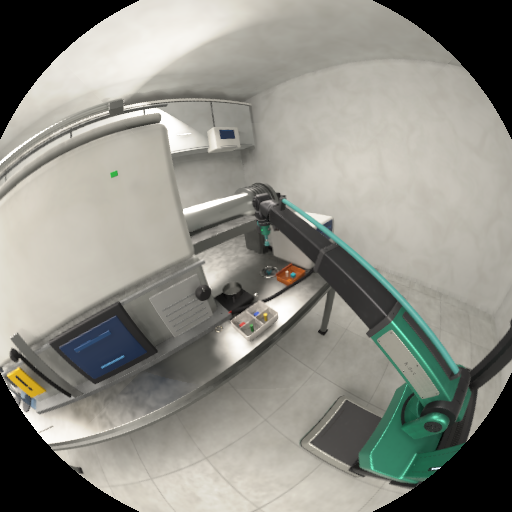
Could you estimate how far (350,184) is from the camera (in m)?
2.112

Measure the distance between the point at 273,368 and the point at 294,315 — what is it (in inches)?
33.71

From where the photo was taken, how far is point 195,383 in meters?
0.525

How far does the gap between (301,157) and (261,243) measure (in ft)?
6.922

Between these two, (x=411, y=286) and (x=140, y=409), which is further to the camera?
(x=411, y=286)

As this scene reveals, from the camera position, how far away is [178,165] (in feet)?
8.994

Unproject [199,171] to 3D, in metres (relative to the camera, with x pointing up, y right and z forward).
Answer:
(1.747, -1.168, 3.071)

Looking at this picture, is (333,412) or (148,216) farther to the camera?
(333,412)

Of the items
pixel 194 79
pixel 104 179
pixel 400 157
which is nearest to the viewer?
pixel 104 179

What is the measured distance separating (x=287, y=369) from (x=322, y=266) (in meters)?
1.302

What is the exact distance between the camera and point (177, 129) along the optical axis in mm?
1955

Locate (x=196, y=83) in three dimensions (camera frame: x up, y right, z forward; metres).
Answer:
(2.749, -0.948, 1.565)

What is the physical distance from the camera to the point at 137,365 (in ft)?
1.796

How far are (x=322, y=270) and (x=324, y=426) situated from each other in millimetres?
1071

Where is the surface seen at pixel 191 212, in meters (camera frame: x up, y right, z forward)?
(0.259, -0.384, 0.937)

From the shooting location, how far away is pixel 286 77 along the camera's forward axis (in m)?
1.691

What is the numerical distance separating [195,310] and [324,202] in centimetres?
264.5

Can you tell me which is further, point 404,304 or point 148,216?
point 148,216

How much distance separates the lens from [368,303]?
311 mm

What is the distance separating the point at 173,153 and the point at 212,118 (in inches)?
40.01

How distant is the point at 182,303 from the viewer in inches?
25.00

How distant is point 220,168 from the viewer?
11.002 ft

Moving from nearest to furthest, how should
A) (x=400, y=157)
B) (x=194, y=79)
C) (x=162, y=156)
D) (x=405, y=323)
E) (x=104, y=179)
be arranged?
(x=405, y=323) < (x=104, y=179) < (x=162, y=156) < (x=400, y=157) < (x=194, y=79)
